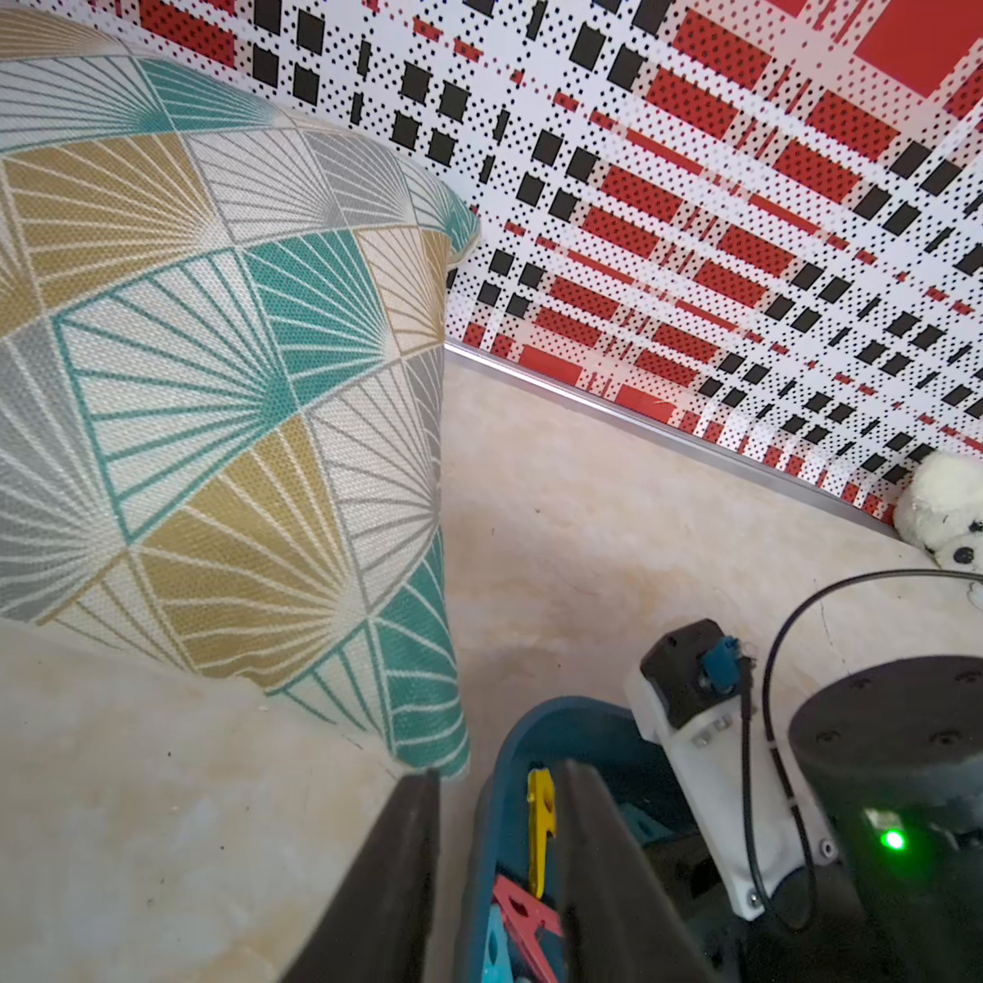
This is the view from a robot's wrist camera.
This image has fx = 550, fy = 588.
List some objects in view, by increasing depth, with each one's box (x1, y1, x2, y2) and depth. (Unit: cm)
red plastic tool: [492, 873, 562, 983], 26.9 cm
blue plastic bin: [453, 697, 696, 983], 30.4 cm
yellow plastic tool: [528, 768, 556, 898], 30.5 cm

